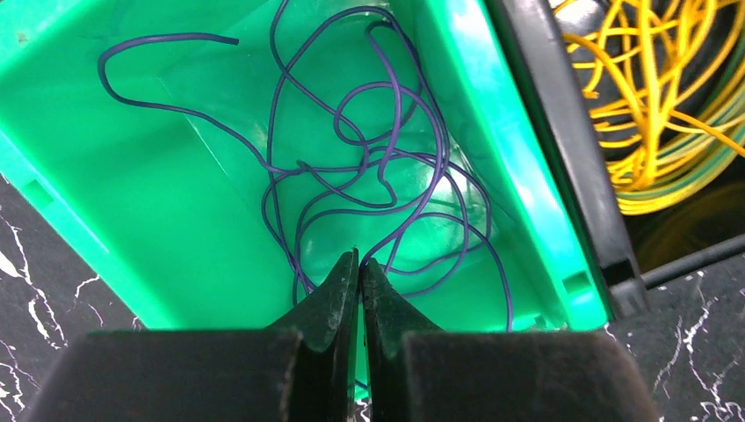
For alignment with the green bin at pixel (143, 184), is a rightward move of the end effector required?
No.
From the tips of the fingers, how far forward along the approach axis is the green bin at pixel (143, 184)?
0.5 cm.
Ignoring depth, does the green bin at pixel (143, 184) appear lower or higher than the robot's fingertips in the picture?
Higher.
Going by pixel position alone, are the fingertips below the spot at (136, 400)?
No.
